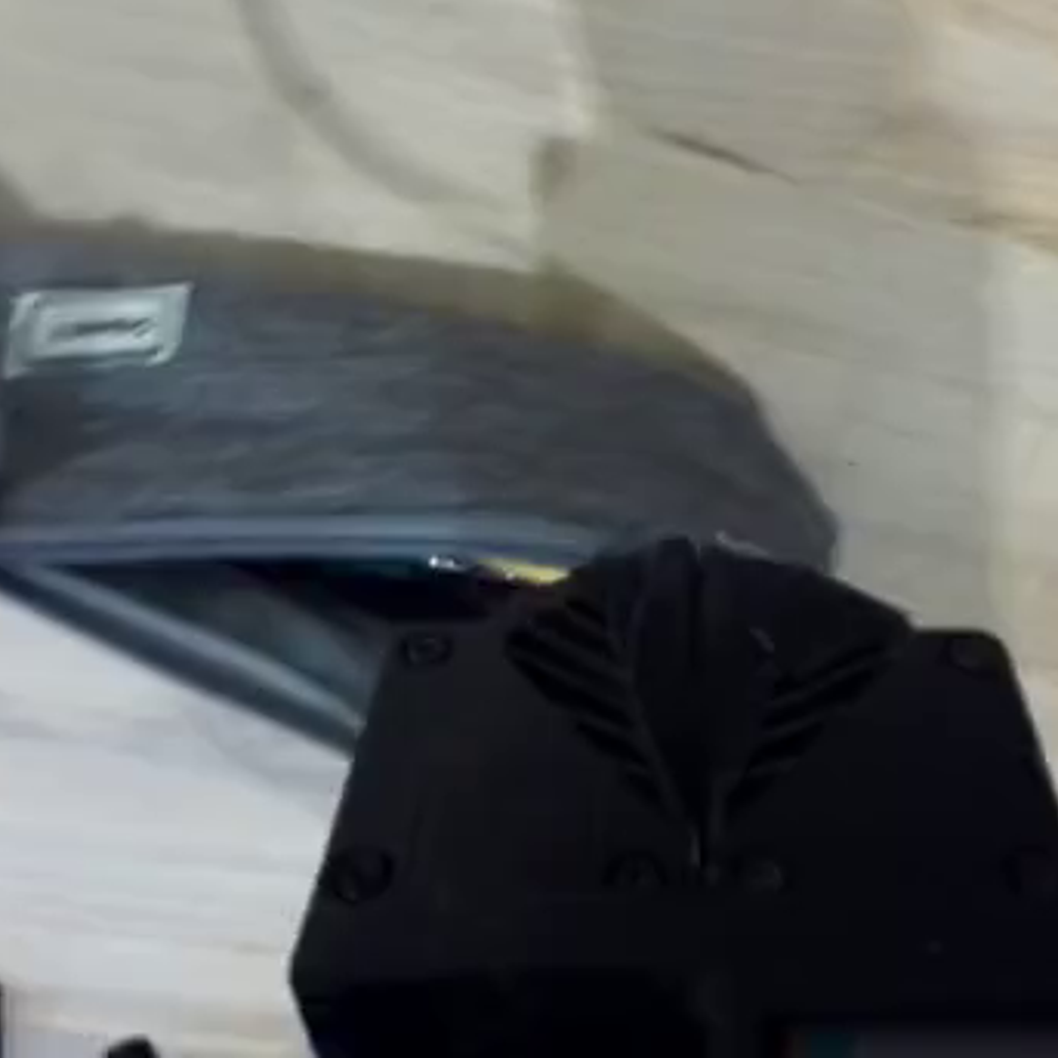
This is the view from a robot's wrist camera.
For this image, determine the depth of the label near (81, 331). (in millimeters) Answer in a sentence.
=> The depth of the label near (81, 331) is 249 millimeters.
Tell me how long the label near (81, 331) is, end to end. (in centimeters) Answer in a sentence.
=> The real-world length of the label near (81, 331) comes to approximately 3.9 centimeters.
